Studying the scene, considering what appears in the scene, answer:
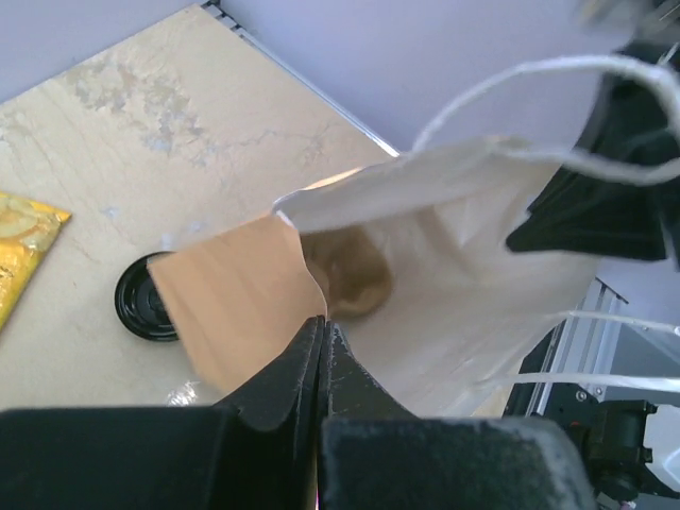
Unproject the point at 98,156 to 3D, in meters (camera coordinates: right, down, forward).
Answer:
(-0.292, -0.119, 0.481)

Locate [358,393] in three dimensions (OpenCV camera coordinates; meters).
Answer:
(0.002, 0.026, 0.081)

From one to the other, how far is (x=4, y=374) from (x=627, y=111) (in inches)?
19.66

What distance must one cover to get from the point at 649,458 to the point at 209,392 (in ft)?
1.413

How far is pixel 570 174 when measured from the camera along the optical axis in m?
0.205

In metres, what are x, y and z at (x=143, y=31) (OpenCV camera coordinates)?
(-0.285, -0.319, 0.575)

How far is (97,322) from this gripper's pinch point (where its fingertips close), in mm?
362

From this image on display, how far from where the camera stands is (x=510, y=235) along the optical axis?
9.94 inches

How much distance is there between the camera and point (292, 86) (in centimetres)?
62.6

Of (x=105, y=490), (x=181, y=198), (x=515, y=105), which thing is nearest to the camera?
(x=105, y=490)

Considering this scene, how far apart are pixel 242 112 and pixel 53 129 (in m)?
0.226

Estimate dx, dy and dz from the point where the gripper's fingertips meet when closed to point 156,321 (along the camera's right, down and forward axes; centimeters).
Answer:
(-18.4, 3.9, 26.9)

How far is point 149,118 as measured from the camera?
52.3cm

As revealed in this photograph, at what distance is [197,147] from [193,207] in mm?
89

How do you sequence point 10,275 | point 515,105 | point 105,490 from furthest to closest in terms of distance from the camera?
point 515,105 → point 10,275 → point 105,490

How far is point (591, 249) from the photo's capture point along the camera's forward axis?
0.739ft

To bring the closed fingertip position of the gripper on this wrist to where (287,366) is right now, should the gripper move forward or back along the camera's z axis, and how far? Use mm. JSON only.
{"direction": "back", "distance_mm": 51}

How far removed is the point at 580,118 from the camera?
19.88 inches

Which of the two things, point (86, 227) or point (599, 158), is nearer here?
point (599, 158)

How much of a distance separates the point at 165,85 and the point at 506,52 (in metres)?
0.441

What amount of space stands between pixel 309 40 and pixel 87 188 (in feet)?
1.278

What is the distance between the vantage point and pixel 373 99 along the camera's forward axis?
25.52 inches

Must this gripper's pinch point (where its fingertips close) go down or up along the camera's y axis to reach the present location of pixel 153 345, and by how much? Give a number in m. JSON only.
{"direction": "down", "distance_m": 0.065}

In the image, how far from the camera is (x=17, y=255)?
394 mm

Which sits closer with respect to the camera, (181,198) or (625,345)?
(181,198)

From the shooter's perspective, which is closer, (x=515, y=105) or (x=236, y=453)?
(x=236, y=453)

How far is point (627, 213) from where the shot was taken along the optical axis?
19.7 centimetres
